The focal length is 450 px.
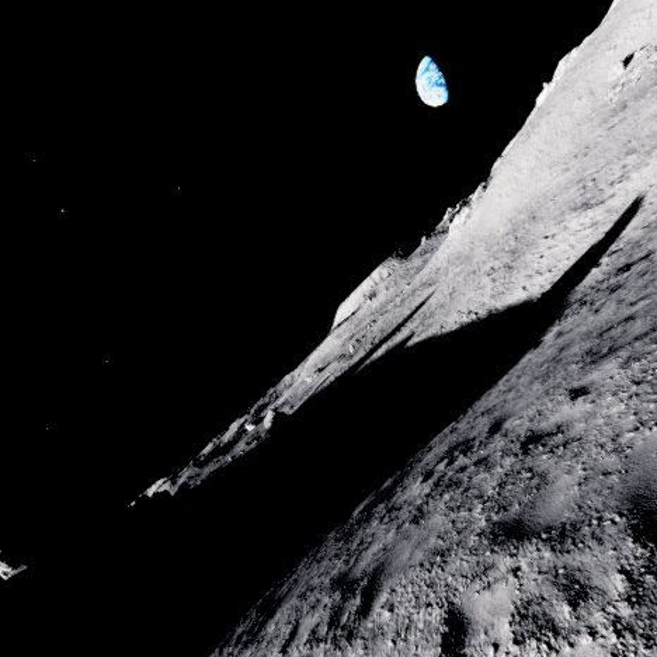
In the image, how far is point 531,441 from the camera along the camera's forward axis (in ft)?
20.0

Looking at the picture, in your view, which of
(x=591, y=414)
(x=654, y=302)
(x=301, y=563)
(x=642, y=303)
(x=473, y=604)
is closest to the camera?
(x=473, y=604)

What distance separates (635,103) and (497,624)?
57.5 meters

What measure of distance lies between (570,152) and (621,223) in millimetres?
34685

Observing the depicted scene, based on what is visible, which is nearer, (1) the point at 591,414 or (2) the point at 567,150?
(1) the point at 591,414

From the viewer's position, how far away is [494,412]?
33.5 ft

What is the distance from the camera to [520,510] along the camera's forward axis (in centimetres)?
444

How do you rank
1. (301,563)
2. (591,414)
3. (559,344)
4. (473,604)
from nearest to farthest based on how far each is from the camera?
1. (473,604)
2. (591,414)
3. (301,563)
4. (559,344)

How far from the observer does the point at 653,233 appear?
18381 millimetres

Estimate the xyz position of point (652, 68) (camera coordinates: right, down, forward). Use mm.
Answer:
(35131, -27825, 48398)

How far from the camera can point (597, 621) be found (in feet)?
8.15

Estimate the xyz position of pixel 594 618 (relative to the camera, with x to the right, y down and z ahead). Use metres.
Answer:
(1.69, 1.84, 2.52)

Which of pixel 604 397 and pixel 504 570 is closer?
pixel 504 570

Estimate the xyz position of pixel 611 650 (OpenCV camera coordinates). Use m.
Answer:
(1.63, 1.86, 2.25)

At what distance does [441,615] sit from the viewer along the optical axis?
3900 millimetres

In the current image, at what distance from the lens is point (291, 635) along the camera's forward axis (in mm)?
6715

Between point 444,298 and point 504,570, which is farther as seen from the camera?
point 444,298

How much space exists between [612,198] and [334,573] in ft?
115

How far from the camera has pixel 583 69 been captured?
213 feet

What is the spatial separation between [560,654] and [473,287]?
50536 mm

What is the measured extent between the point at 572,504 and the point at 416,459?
9909mm

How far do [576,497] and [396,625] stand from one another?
233cm

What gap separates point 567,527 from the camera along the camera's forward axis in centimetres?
348
